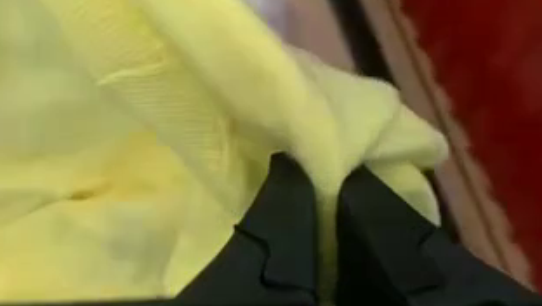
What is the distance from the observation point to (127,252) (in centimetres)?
37.7

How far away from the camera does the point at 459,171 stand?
1.373ft

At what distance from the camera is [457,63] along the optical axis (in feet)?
1.222

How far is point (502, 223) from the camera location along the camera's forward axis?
408 millimetres

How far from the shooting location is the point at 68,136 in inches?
14.77

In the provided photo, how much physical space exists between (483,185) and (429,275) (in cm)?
37.1

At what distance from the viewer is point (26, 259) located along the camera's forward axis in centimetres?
38.2

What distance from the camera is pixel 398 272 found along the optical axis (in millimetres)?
67

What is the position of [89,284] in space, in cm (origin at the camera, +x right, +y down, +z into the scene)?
(-11.8, 8.4, 37.4)

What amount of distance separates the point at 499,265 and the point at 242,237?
1.219 ft

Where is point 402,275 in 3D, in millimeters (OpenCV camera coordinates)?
(15, 14, 66)

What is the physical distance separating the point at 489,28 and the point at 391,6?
0.159 m

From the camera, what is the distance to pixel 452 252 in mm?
72

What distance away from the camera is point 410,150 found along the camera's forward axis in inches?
4.07

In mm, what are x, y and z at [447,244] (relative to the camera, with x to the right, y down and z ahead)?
(23, 12, 74)
